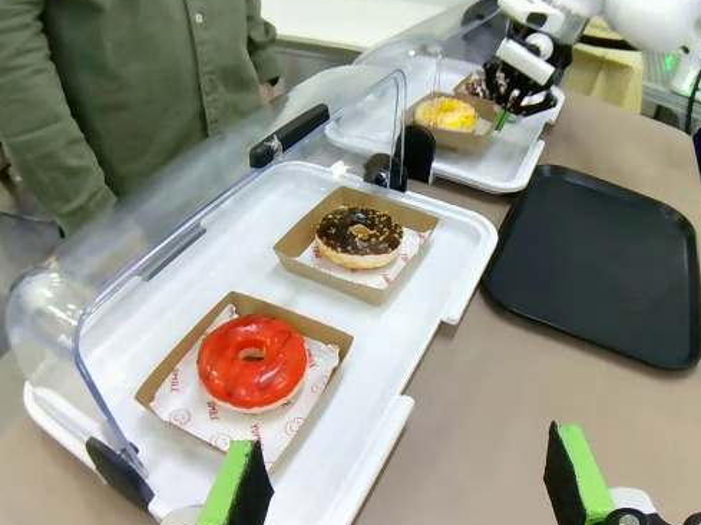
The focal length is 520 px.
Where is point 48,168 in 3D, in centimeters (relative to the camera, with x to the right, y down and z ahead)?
(-34.6, -11.1, 52.0)

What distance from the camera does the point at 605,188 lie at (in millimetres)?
709

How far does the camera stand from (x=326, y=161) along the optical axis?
726 millimetres

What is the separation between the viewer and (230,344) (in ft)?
1.41

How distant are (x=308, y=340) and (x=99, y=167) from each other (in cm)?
34.3

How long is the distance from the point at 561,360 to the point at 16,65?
2.129 feet

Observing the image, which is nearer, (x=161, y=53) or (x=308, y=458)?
(x=308, y=458)

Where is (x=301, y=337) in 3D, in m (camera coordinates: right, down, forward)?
(-0.044, 0.068, 0.466)

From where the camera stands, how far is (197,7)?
0.58m

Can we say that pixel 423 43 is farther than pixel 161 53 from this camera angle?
Yes

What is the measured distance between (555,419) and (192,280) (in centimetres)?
38.8

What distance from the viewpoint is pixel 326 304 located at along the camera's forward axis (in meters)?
0.52

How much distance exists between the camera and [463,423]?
1.368 ft

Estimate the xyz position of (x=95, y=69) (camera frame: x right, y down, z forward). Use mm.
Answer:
(-301, -229, 534)

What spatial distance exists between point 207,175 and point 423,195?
393 millimetres

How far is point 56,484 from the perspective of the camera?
35.7 centimetres

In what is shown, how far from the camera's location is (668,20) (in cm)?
53.1

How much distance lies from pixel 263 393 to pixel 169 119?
0.40 m

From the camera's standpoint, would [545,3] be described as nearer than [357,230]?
No

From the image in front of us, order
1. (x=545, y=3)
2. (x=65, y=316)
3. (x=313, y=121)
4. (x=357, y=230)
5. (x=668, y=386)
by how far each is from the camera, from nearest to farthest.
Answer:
(x=65, y=316) → (x=313, y=121) → (x=668, y=386) → (x=357, y=230) → (x=545, y=3)

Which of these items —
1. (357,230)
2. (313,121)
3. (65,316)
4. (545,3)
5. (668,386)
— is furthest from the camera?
(545,3)

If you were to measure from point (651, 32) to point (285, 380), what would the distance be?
0.62m

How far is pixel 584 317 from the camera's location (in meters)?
0.51
